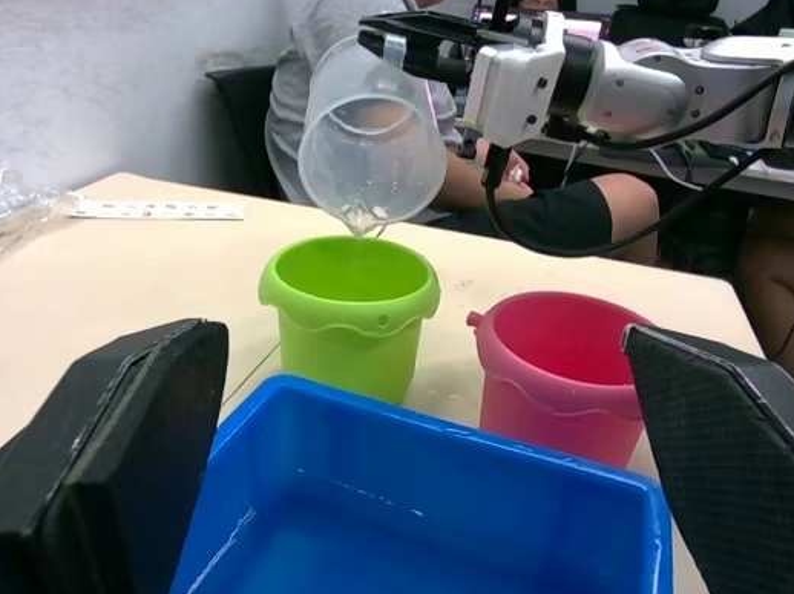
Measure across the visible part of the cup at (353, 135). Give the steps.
Real span ≈ 10.7 cm
Endpoints: (309, 106), (437, 189)
Apparent span = √((437 - 309)² + (189 - 106)²) = 153 px
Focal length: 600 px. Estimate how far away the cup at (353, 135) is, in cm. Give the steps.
Depth = focal length · real span / apparent span = 600 · 10.7 / 153 = 42.0 cm
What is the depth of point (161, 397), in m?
0.071
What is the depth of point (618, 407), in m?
0.300
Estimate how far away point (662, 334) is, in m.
0.092
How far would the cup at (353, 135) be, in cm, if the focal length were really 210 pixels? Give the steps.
Depth = focal length · real span / apparent span = 210 · 10.7 / 153 = 14.7 cm
